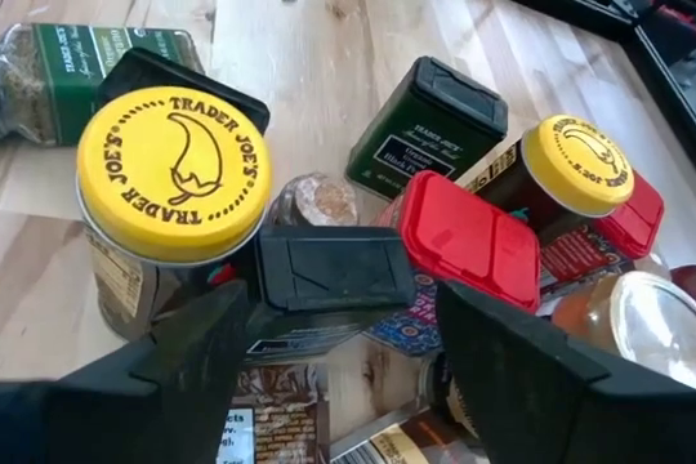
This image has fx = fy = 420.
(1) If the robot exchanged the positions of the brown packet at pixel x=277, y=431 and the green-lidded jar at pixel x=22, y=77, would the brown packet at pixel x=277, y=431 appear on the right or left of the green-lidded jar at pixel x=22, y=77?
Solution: left
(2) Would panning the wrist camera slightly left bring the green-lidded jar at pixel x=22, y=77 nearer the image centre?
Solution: yes
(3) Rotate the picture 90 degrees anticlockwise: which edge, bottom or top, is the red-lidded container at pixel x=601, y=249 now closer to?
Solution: top
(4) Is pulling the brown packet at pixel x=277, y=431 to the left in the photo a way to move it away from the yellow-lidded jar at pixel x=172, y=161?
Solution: no
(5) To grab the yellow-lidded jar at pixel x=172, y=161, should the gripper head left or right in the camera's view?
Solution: left
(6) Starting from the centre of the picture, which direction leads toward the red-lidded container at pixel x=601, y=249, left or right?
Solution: right
